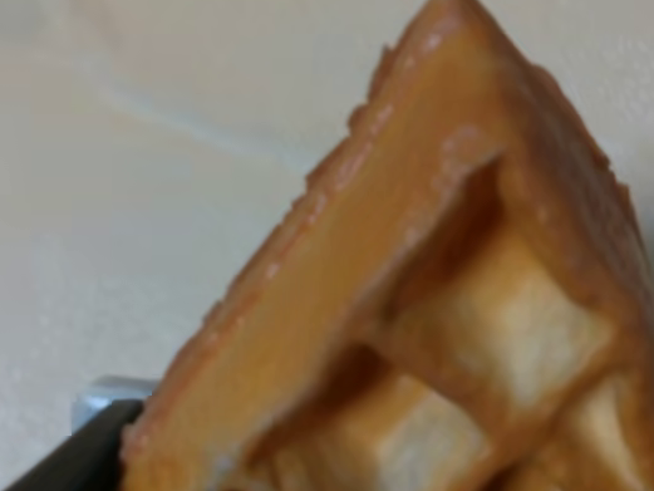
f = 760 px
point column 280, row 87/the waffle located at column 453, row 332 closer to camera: the waffle located at column 453, row 332
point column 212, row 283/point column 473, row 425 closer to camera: point column 473, row 425
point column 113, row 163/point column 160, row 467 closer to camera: point column 160, row 467
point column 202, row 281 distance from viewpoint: 23.7 cm
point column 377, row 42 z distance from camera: 21.5 cm
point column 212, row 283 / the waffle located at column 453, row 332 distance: 16.7 cm
